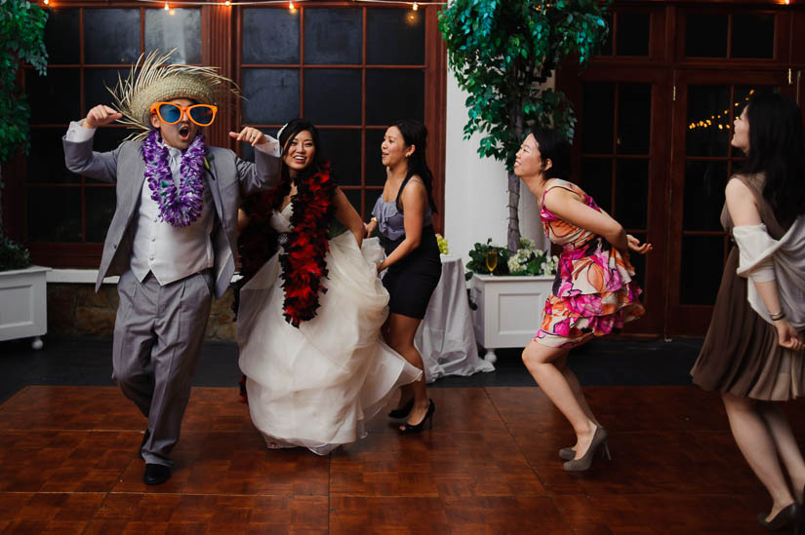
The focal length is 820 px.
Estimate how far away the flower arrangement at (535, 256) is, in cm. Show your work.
Edge pixels: (508, 259), (558, 260)
Physical size ≈ 33.7 cm
Size in pixels = √((558 - 508)² + (260 - 259)²) = 50 px
Distance = focal length × physical size / size in pixels = 820 × 33.7 / 50 = 552.7 cm
